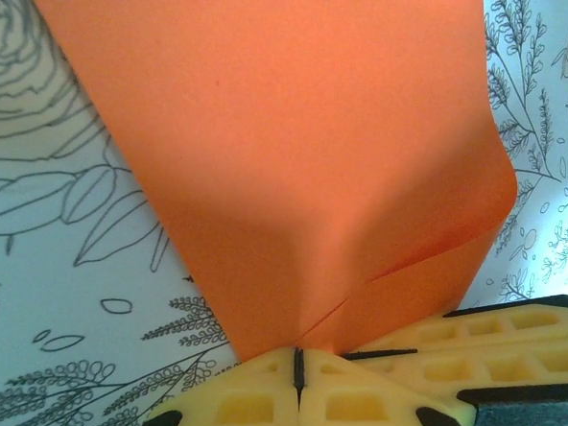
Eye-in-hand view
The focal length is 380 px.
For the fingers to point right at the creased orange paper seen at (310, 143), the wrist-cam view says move up.
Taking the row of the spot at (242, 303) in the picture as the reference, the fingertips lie below it.
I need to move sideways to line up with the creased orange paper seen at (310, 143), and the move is 0.1 inches to the right.
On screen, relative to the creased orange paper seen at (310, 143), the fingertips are lower.
